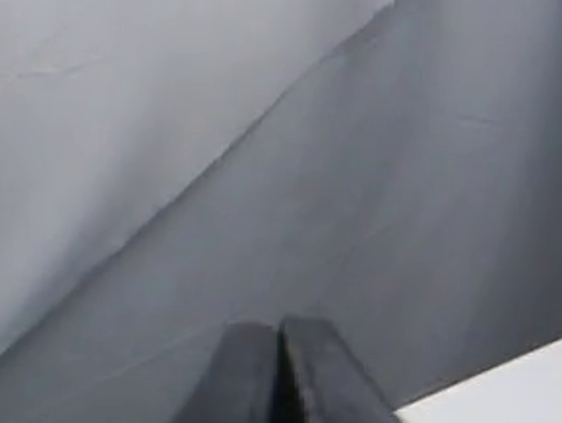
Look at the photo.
Q1. How far does the camera sit from point (285, 272)? Answer in m. Use a full sentence.
A1. In this image, the depth of point (285, 272) is roughly 1.25 meters.

Q2. what is distance of point (283, 61) to the camera
Answer in m. Use a full sentence.
A2. From the lens, point (283, 61) is about 1.10 meters away.

Q3. is point (45, 410) closer than 0.89 meters to the camera
True or false?
A3. False

Q4. Depth check: is point (86, 103) in front of point (345, 259) from the camera's point of view? True or false?
A4. True

